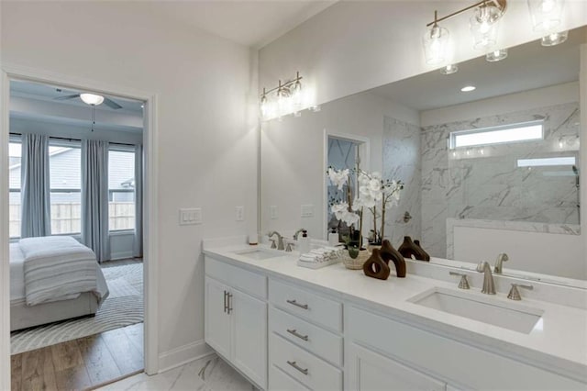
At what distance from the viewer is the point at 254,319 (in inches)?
78.7

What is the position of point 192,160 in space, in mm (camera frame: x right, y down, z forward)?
(-815, -284, 2523)

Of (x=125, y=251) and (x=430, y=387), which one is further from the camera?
(x=125, y=251)

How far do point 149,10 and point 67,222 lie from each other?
5.12 metres

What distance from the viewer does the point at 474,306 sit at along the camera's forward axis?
1.41 metres

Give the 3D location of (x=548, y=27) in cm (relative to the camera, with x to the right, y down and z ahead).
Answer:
(107, -71, 132)

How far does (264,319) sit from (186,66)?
199 cm

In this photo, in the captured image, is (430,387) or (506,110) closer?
(430,387)

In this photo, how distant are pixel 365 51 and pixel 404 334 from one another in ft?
5.53

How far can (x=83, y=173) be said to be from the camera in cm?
585

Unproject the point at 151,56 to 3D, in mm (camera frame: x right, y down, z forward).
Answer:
(-1051, -1031, 2328)

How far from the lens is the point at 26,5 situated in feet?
6.05

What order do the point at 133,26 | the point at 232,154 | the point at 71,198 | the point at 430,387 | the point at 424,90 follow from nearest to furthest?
the point at 430,387
the point at 424,90
the point at 133,26
the point at 232,154
the point at 71,198

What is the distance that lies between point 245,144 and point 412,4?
166cm

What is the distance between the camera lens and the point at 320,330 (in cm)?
156

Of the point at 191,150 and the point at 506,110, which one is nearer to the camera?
the point at 506,110

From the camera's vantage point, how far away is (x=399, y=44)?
1851mm

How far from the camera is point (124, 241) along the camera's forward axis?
6.42 meters

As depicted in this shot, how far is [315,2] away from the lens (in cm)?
224

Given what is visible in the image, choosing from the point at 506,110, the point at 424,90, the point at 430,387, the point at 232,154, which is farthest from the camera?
the point at 232,154

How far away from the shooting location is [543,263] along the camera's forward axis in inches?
55.7

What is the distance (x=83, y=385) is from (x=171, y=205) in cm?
139

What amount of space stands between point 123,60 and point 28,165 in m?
4.50
